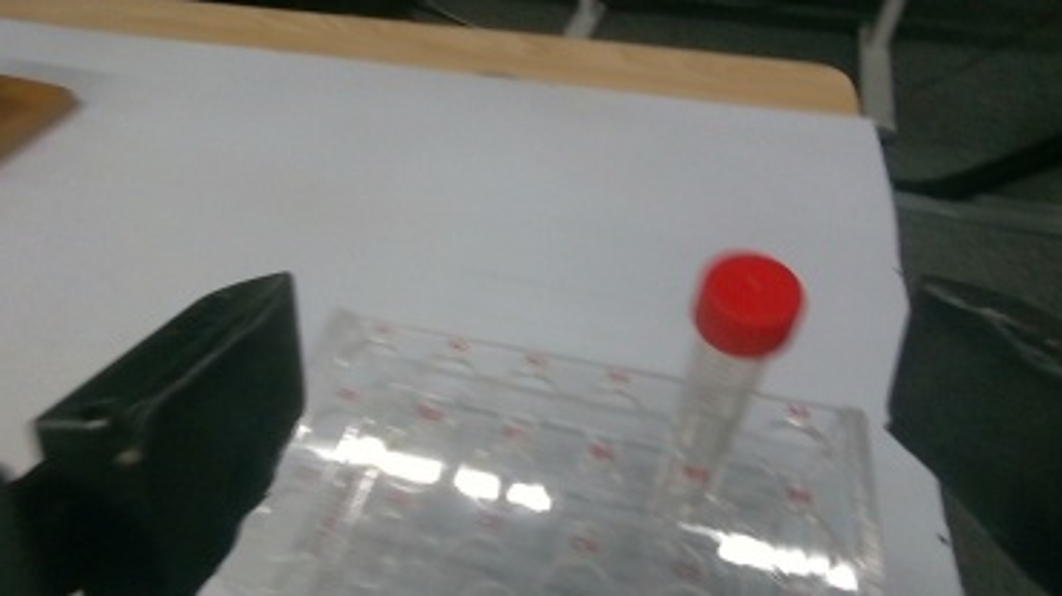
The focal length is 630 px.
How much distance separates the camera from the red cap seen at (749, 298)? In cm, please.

Around 12.2 centimetres.

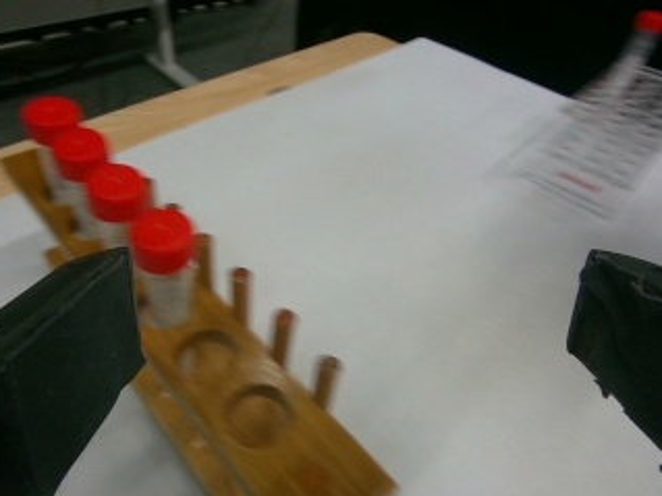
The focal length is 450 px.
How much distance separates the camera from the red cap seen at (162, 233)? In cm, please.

Around 14.3 centimetres.

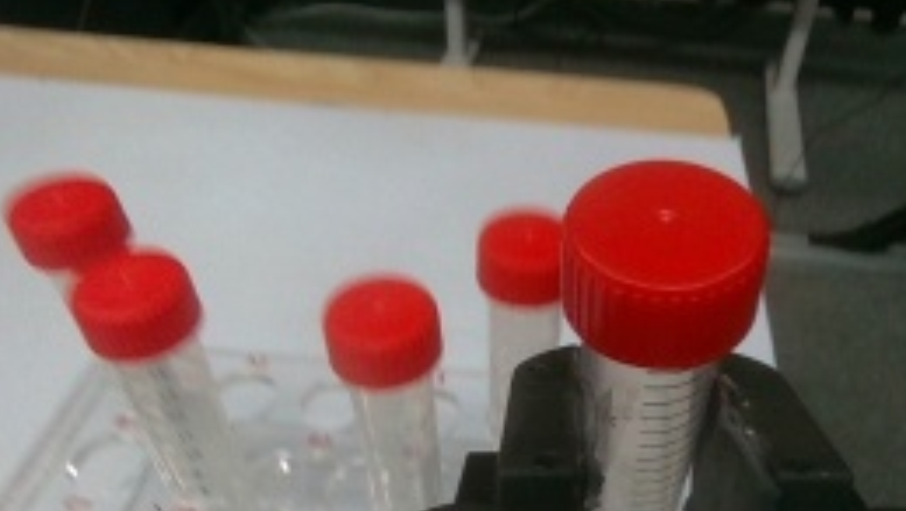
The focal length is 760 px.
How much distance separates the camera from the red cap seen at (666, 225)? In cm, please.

Around 6.5 centimetres.

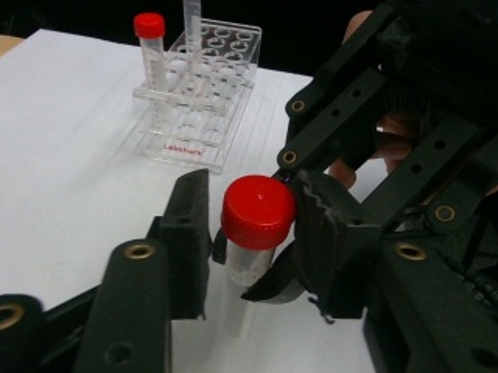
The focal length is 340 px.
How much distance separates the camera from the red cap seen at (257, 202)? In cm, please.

Around 10.0 centimetres.

